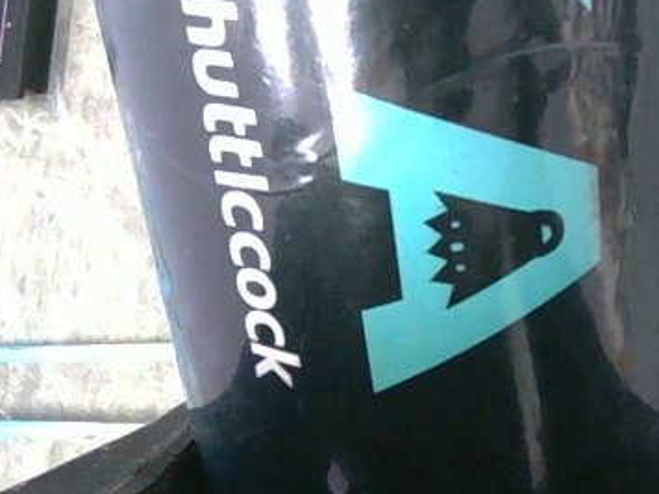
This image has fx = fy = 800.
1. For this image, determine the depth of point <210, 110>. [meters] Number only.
0.073
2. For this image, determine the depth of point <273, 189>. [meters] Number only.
0.072
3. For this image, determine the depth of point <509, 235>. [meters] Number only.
0.069
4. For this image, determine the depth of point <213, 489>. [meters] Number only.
0.099
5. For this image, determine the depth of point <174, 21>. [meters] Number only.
0.072
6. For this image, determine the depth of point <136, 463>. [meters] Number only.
0.102
